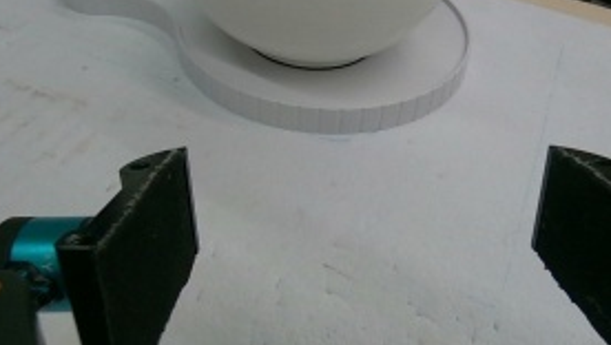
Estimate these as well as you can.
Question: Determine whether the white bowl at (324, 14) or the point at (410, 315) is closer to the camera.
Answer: the point at (410, 315)

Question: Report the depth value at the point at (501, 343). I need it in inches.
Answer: approximately 6.3 inches

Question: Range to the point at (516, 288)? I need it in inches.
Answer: approximately 7.0 inches

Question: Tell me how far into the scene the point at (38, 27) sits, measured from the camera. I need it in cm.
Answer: approximately 28.9 centimeters

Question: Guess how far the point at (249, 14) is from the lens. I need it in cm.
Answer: approximately 20.7 centimeters

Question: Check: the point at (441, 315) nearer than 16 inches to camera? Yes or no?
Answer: yes

